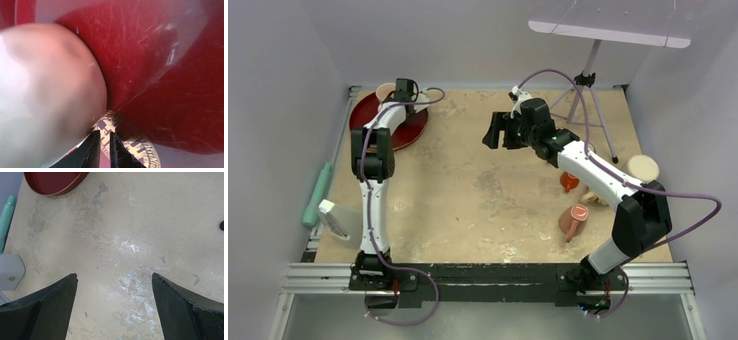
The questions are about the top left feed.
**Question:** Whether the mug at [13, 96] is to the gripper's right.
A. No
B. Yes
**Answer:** A. No

